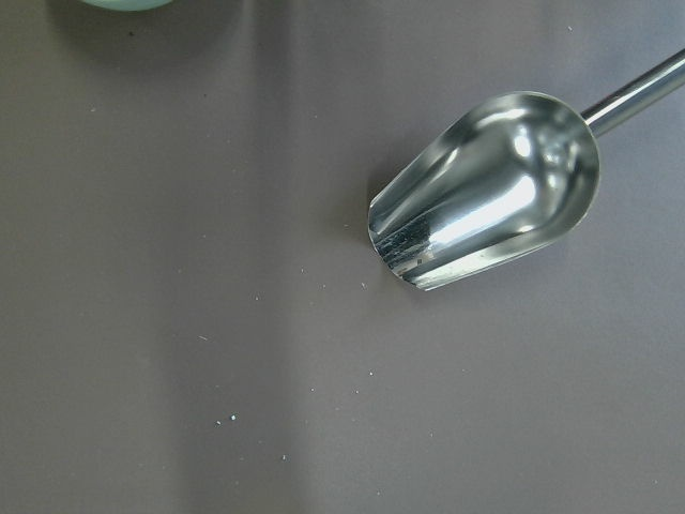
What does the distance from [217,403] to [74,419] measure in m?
0.103

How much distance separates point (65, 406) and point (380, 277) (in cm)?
24.0

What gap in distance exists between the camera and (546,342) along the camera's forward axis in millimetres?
346

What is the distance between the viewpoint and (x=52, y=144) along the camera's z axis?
0.341 metres

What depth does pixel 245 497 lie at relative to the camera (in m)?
0.352

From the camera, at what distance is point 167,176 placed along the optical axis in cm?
34.2

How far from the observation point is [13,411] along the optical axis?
0.350 meters

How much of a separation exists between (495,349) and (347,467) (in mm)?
133

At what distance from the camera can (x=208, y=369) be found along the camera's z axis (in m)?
0.348

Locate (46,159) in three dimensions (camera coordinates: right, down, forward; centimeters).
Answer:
(-20.6, -6.7, 34.1)

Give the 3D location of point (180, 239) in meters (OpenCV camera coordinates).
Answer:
(-0.114, -0.011, 0.344)

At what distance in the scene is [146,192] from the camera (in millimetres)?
342

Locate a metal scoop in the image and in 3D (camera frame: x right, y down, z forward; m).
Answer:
(483, 193), at (0.091, -0.040, 0.322)

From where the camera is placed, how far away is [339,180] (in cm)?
34.2

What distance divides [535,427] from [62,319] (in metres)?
0.341
